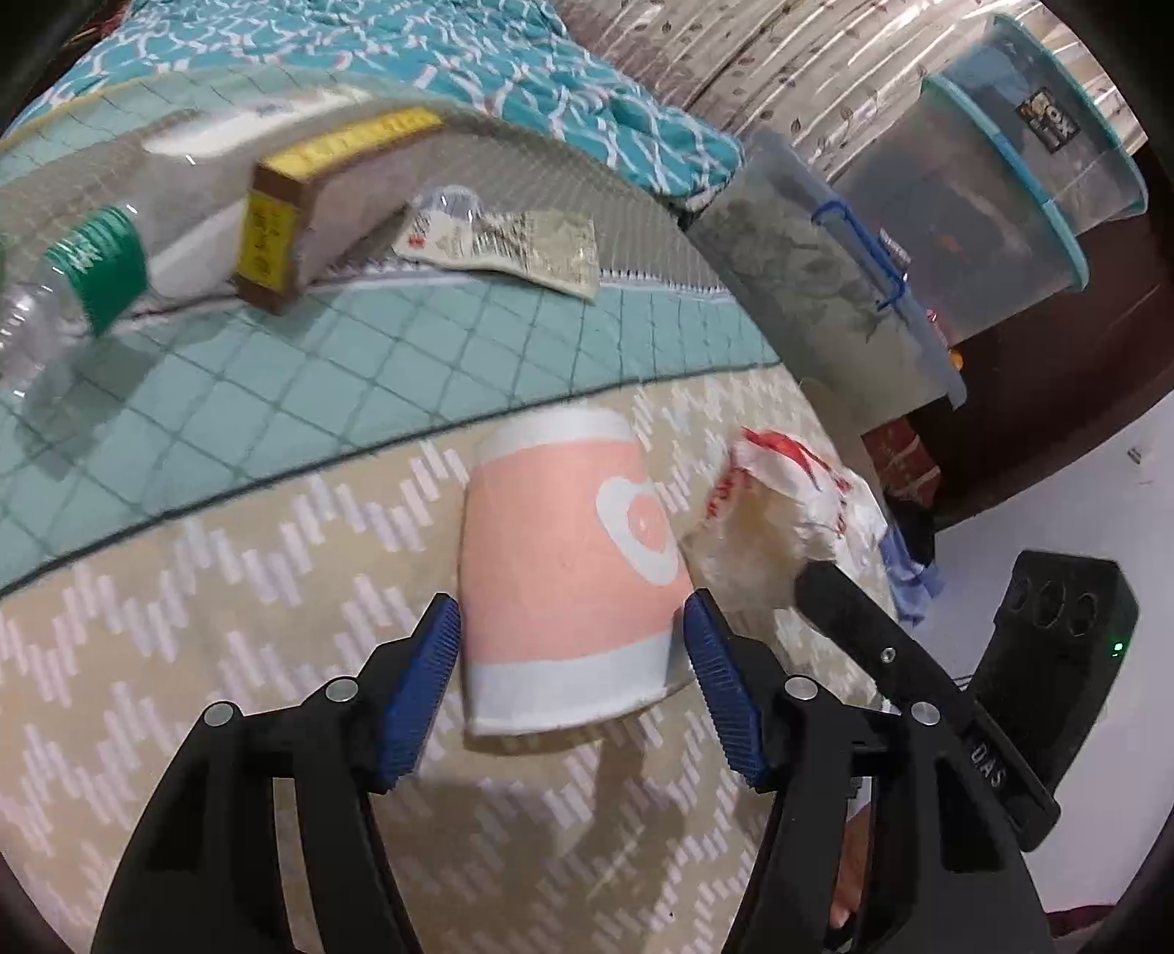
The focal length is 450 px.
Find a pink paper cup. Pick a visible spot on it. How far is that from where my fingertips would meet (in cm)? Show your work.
Where the fingertips would meet: pixel (575, 611), depth: about 13.1 cm
Pink paper cup: pixel (577, 584), depth: about 10.7 cm
Ahead = object depth - fingertip depth = 10.7 - 13.1 = -2.4 cm
Right of the fingertips: about 0.1 cm
Down from the fingertips: about -1.3 cm
Straight-line distance = sqrt(ahead^2 + right^2 + down^2) = sqrt((-2.4)^2 + 0.1^2 + (-1.3)^2) = 2.7 cm
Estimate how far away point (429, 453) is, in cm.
14.5
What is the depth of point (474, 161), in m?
0.265
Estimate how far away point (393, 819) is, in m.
0.089
